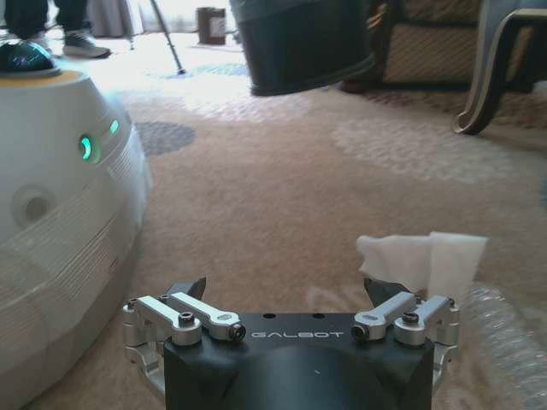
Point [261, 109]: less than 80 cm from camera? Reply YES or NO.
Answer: NO
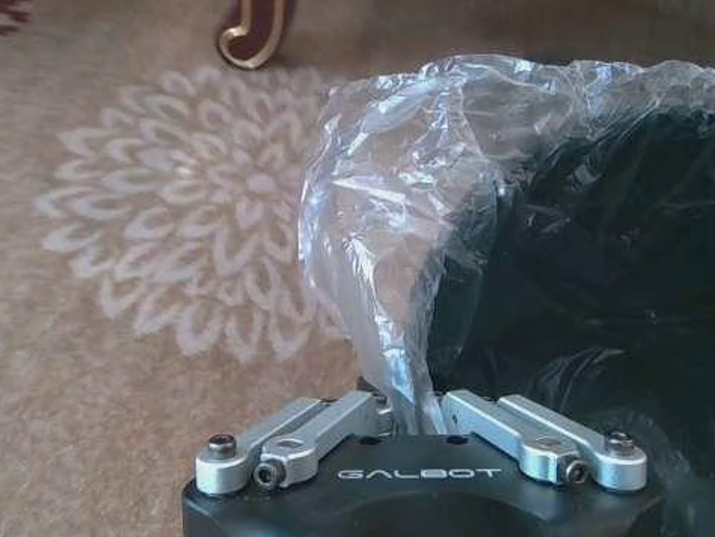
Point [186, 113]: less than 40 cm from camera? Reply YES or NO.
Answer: NO
